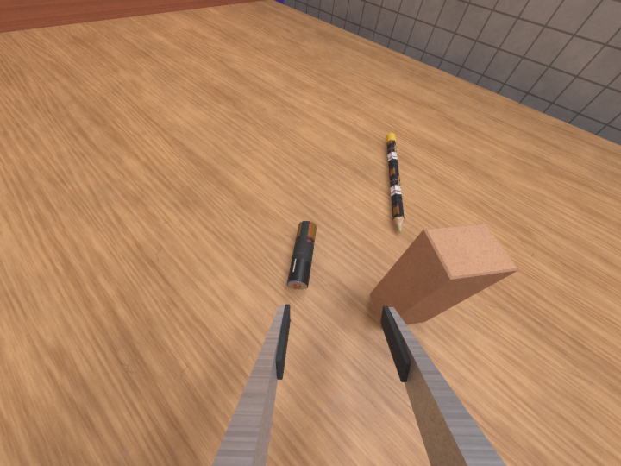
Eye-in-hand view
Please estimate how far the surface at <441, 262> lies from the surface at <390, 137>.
212 mm.
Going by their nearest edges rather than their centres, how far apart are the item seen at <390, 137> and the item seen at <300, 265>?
68 mm.
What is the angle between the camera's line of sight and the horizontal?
54°.
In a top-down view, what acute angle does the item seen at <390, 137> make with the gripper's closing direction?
83°.
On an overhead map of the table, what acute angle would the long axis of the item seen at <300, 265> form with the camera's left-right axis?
83°.
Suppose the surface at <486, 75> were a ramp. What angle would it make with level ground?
90°.
